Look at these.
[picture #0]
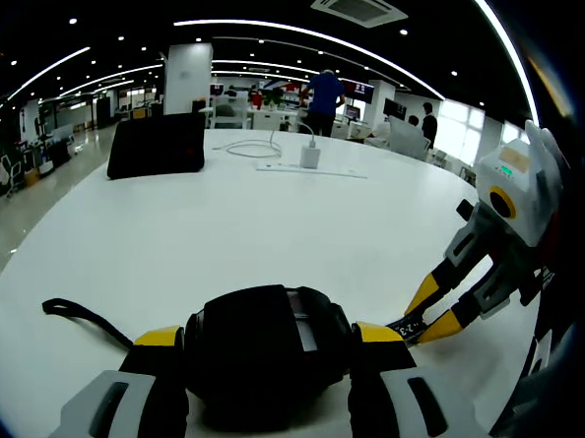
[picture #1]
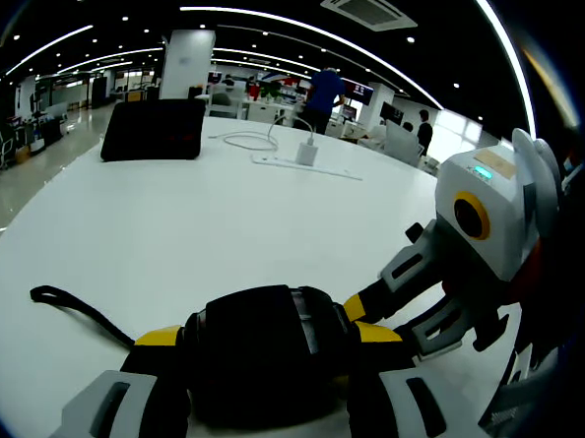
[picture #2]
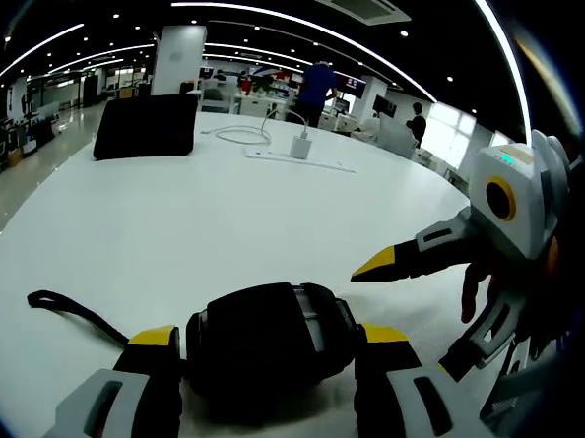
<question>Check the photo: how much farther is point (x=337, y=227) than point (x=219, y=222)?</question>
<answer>0.059 metres.</answer>
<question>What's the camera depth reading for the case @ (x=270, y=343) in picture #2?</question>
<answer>0.064 metres.</answer>
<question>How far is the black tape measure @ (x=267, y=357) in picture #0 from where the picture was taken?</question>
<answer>0.062 metres.</answer>
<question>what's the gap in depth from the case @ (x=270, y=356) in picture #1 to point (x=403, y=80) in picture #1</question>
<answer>4.105 metres.</answer>
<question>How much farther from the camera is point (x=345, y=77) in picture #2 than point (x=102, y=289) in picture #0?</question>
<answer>3.288 metres.</answer>
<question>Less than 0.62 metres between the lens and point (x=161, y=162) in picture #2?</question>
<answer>Yes.</answer>
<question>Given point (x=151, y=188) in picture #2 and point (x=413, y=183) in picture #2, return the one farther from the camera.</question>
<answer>Point (x=413, y=183) in picture #2.</answer>
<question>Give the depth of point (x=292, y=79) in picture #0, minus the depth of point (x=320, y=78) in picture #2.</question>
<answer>2.597 metres.</answer>
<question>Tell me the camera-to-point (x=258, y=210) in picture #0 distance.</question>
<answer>0.302 metres.</answer>
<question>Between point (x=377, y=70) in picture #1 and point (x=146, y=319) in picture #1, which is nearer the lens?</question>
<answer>Point (x=146, y=319) in picture #1.</answer>
